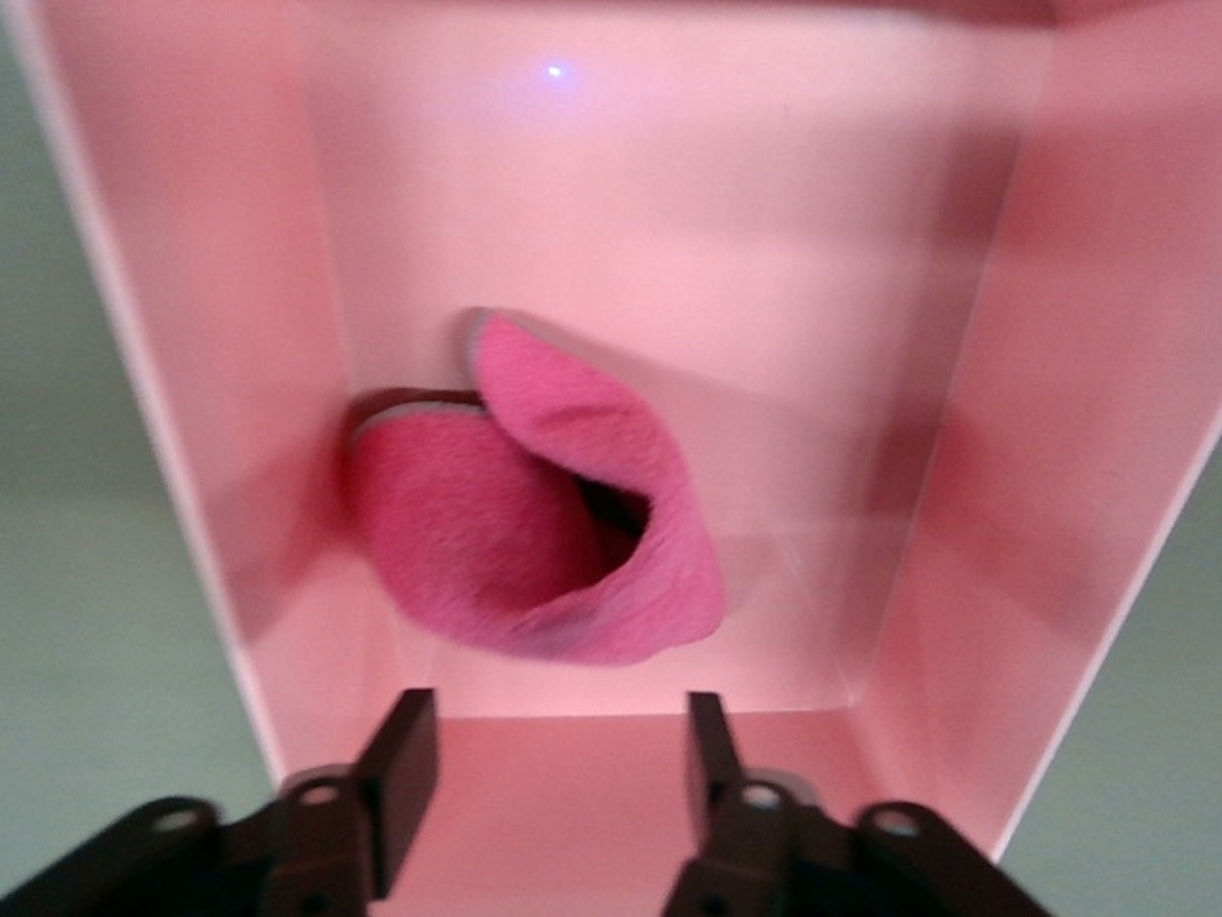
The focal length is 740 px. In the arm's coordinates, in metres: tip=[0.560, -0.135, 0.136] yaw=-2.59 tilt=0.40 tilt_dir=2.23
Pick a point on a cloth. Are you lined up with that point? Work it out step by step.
Cloth: at (545, 503)
Where the gripper would land: (566, 495)
Gap right in the picture ≈ -0.007 m
Gap up in the picture ≈ 0.000 m
Picture right, in the arm's axes = (cos(yaw), sin(yaw)) = (cos(-2.59), sin(-2.59)) = (-0.852, -0.524)
Picture up, in the arm's axes = (-sin(yaw), cos(yaw)) = (0.524, -0.852)
Move = gap right × picture right + gap up × picture up = -0.007 × (-0.852, -0.524) + 0.000 × (0.524, -0.852) = (0.006, 0.004) m
New position = tip + move = (0.560, -0.135) + (0.006, 0.004) = (0.566, -0.131) m
Distance to move = √(0.006² + 0.004²) = 0.007 m
Lined up (within 0.02 m)? 0.007 < 0.02, so yes
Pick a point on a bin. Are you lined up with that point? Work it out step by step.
Bin: at (953, 383)
Where the gripper would land: (566, 495)
Gap right in the picture ≈ 0.144 m
Gap up in the picture ≈ 0.023 m
Picture right, in the arm's axes = (cos(yaw), sin(yaw)) = (cos(-2.59), sin(-2.59)) = (-0.852, -0.524)
Picture up, in the arm's axes = (-sin(yaw), cos(yaw)) = (0.524, -0.852)
Move = gap right × picture right + gap up × picture up = 0.144 × (-0.852, -0.524) + 0.023 × (0.524, -0.852) = (-0.111, -0.095) m
New position = tip + move = (0.560, -0.135) + (-0.111, -0.095) = (0.449, -0.230) m
Distance to move = √((-0.111)² + (-0.095)²) = 0.146 m
Lined up (within 0.02 m)? 0.146 ≥ 0.02, so no
